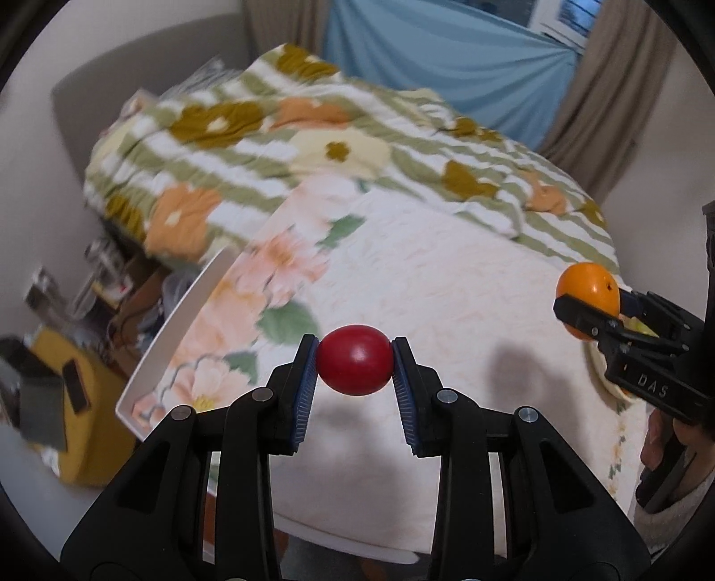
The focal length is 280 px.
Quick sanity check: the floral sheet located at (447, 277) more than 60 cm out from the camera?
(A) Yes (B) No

B

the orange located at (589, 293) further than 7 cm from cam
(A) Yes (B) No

A

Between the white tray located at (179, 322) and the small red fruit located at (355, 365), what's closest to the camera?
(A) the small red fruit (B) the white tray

A

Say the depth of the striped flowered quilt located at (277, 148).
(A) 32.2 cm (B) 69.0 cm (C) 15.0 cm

B

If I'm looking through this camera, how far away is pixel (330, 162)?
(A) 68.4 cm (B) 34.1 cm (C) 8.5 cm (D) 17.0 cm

A

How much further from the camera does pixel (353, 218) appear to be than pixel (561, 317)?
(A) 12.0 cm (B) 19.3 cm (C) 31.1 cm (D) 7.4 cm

B

